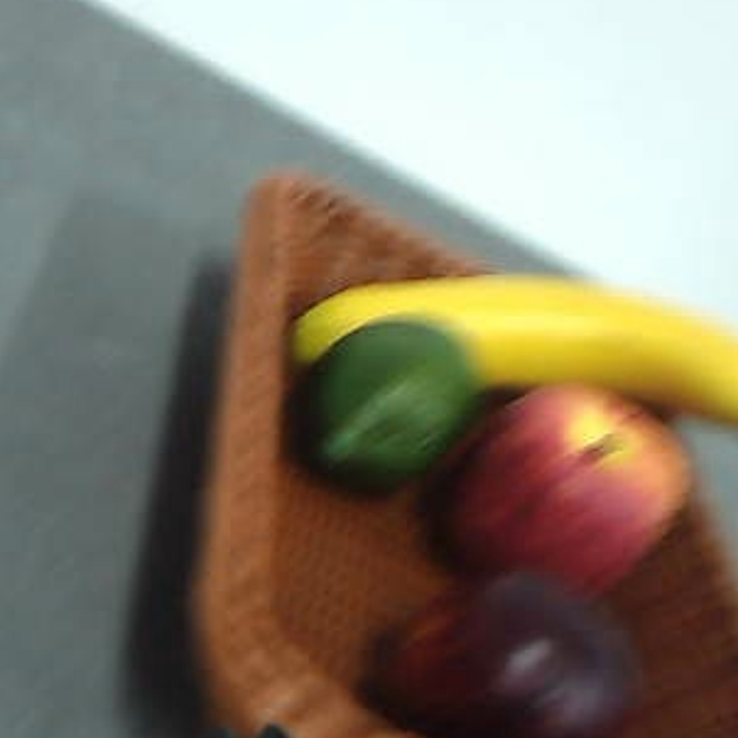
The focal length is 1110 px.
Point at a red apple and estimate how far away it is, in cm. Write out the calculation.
Position in the image: (565, 479)
Edge pixels: (466, 467), (676, 507)
Span in the image = √((676 - 466)² + (507 - 467)²) = 214 px
Actual span ≈ 6.8 cm
Depth = focal length × actual span / span in the image = 1110 × 6.8 / 214 = 35.3 cm
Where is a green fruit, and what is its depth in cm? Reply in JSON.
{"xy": [386, 395], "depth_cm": 36.5}
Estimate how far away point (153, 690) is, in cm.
29.6
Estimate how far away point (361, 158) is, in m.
0.711
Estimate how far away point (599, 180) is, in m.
0.731
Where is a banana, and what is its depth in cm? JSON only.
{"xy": [574, 339], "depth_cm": 42.8}
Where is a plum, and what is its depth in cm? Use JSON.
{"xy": [516, 673], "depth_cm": 28.1}
